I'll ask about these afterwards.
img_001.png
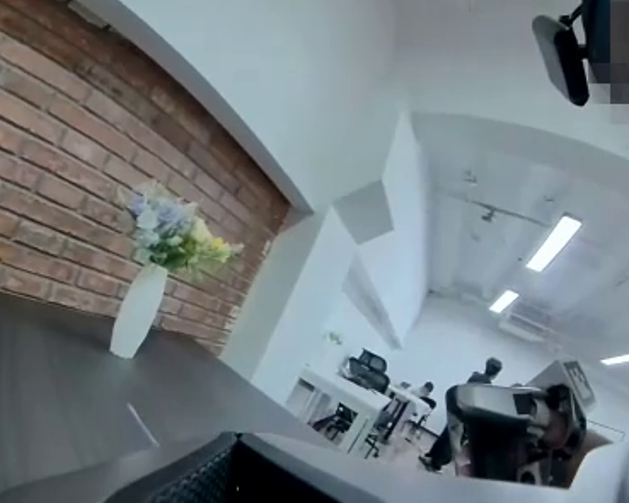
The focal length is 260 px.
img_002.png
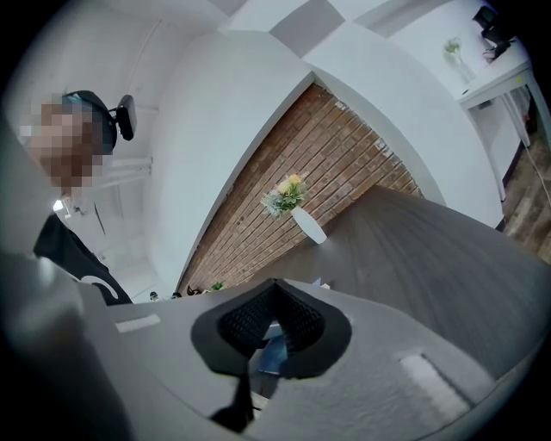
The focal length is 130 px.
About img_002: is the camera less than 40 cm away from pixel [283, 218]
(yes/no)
no
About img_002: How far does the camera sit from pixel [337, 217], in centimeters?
roughly 68.9 cm
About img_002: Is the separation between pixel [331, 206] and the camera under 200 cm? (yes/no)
yes
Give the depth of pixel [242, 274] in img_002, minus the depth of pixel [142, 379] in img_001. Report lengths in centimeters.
92.3 cm
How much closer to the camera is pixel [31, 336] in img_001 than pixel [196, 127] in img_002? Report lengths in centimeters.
57.9 cm
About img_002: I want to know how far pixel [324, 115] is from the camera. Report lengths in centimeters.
roughly 59.2 cm
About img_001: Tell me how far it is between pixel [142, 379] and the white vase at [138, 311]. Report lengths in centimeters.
roughly 13.4 cm
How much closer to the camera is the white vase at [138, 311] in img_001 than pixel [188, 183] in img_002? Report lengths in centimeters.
62.0 cm
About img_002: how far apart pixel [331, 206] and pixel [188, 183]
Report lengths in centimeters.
roughly 117.4 cm
